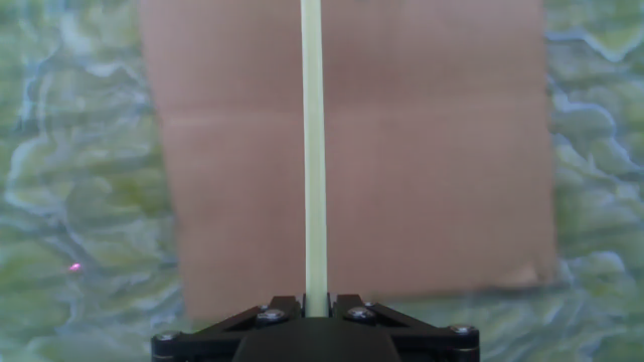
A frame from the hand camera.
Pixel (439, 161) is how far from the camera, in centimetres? Roughly 34.7 cm
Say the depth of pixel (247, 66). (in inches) Roughly 12.9 in
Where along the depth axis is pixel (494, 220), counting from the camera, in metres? Roughly 0.360 m
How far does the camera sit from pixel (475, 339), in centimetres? Roughly 12.2 cm
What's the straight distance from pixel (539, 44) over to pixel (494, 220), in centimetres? Roughly 13.7 cm
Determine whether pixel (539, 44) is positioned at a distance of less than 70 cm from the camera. Yes
